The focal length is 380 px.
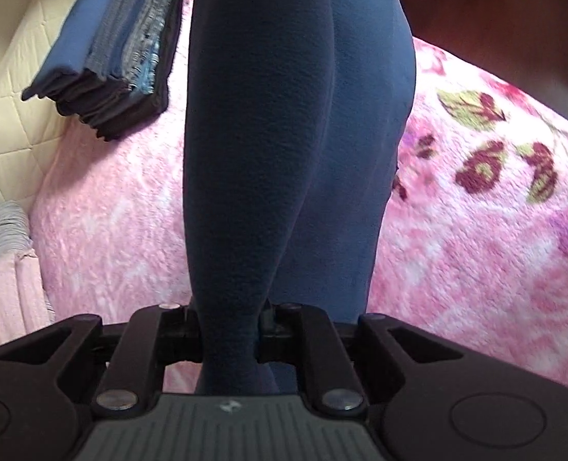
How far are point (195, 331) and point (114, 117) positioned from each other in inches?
29.56

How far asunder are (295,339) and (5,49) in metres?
1.269

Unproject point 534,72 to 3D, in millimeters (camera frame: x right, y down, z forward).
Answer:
(654, -371, 758)

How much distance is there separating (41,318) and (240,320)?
0.846m

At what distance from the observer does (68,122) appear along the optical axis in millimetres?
973

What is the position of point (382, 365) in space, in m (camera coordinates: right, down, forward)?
(0.023, 0.030, 0.081)

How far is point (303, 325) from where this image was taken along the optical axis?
0.096m

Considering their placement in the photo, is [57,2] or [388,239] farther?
[57,2]

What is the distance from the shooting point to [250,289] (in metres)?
0.103

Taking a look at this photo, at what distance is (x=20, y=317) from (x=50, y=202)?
1.413 ft

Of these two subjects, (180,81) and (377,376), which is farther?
(180,81)

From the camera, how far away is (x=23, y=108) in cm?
87.8

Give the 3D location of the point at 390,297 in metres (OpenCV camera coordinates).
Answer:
(0.107, 0.067, 0.369)

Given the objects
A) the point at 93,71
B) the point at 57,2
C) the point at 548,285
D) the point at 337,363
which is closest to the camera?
the point at 337,363

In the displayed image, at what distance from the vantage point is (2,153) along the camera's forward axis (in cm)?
91.5

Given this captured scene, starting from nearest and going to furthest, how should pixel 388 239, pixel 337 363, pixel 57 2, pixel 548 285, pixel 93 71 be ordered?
pixel 337 363, pixel 548 285, pixel 388 239, pixel 93 71, pixel 57 2

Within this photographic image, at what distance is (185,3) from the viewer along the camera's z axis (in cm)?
70.8

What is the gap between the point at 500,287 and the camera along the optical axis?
0.303 metres

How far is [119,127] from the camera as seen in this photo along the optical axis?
2.456ft

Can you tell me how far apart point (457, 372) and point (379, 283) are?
31.7 centimetres

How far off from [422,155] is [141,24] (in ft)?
1.963

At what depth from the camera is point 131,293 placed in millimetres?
639

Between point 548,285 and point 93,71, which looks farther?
point 93,71
